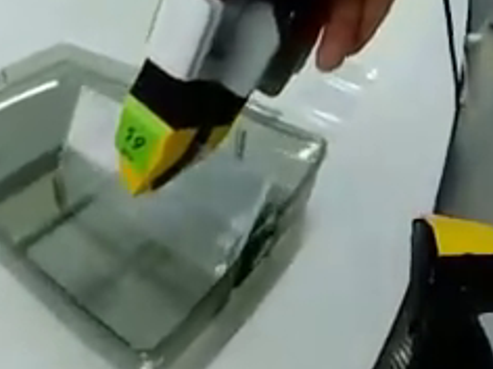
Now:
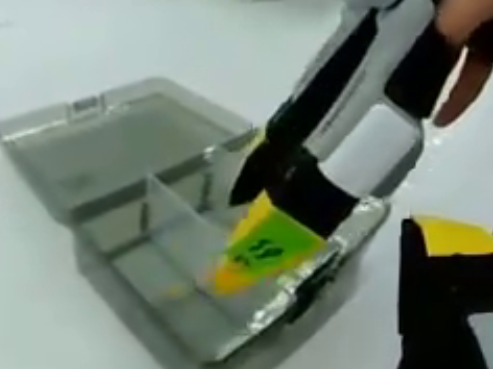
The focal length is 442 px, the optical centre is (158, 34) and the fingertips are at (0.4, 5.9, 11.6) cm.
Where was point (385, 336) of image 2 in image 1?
[345, 287]
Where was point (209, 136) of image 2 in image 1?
[118, 96]
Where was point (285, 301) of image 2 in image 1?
[224, 264]
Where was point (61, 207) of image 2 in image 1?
out of view
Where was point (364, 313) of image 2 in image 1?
[317, 262]
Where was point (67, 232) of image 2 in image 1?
out of view
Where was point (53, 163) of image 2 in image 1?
out of view
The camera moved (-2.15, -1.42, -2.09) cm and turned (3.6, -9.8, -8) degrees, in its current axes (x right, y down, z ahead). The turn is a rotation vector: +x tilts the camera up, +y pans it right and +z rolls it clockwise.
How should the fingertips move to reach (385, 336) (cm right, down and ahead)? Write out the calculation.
Match in image 1: (345, 287)
Lens distortion: too large to triangulate
Depth ~ 18.7 cm
Right of the camera ~ 13.2 cm
Down from the camera ~ 17.7 cm
From the fingertips = (right, down, depth) - fingertips = (13.2, 17.7, 18.7) - (0.4, 5.9, 11.6) = (12.8, 11.8, 7.1) cm
Would the fingertips close on that exact spot? no
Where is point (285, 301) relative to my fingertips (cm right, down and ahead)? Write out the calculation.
Match in image 1: (224, 264)
Lens distortion: too large to triangulate
Depth ~ 17.4 cm
Right of the camera ~ 5.9 cm
Down from the camera ~ 12.6 cm
From the fingertips = (right, down, depth) - fingertips = (5.9, 12.6, 17.4) - (0.4, 5.9, 11.6) = (5.5, 6.7, 5.8) cm
Would the fingertips close on that exact spot? no
